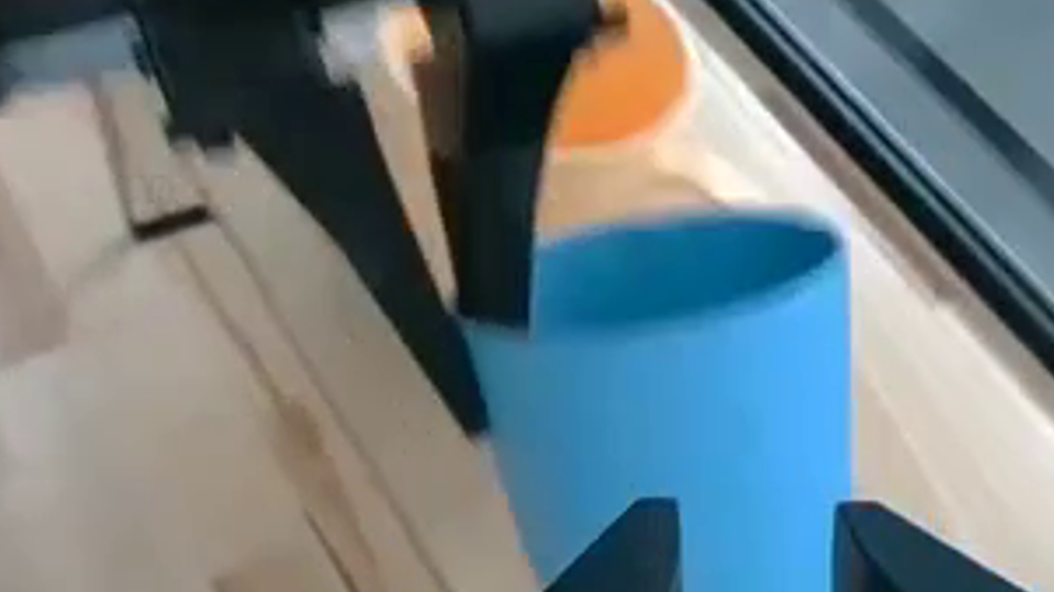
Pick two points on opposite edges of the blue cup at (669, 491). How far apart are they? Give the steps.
Actual span ≈ 6.5 cm
Opposite edges: (512, 501), (847, 481)
Apparent span = √((847 - 512)² + (501 - 481)²) = 336 px
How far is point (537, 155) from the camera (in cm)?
19.9
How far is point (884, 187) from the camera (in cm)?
64.9
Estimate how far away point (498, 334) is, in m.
0.198
